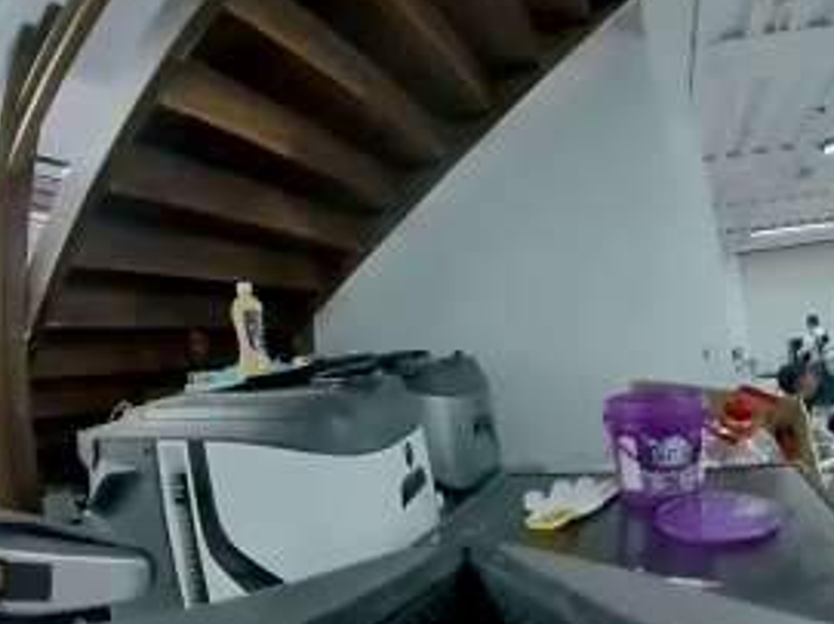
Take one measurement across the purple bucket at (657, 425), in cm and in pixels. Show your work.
True size: about 13.1 cm
Edge pixels: (613, 448), (700, 448)
Apparent size = 700 - 613 = 87 px
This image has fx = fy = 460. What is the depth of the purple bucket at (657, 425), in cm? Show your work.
Distance from the camera = focal length * true size / apparent size = 460 * 13.1 / 87 = 69.3 cm
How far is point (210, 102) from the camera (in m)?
1.072
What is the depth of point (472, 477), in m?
1.476
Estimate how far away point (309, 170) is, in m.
1.507
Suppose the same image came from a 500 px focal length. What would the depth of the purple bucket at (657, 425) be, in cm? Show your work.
Distance from the camera = focal length * true size / apparent size = 500 * 13.1 / 87 = 75.3 cm
